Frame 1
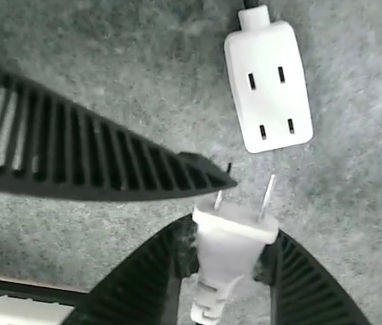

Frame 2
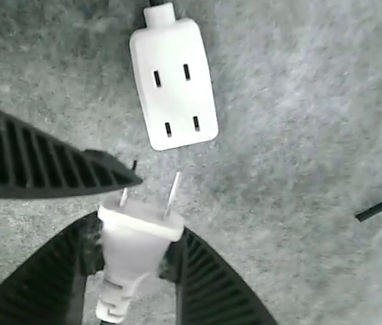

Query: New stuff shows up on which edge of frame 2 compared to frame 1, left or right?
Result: Right
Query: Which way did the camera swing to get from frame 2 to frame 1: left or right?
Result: Left
